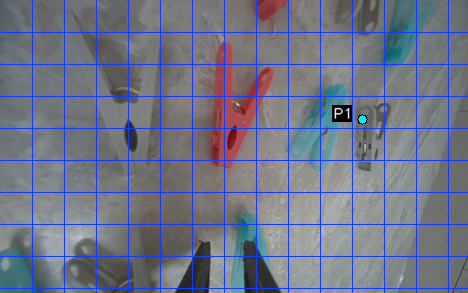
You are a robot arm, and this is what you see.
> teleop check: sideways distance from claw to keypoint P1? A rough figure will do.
Right 11 centimeters.
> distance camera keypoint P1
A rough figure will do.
14 centimeters.
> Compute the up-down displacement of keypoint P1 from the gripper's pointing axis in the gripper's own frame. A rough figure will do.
Up 5 centimeters.
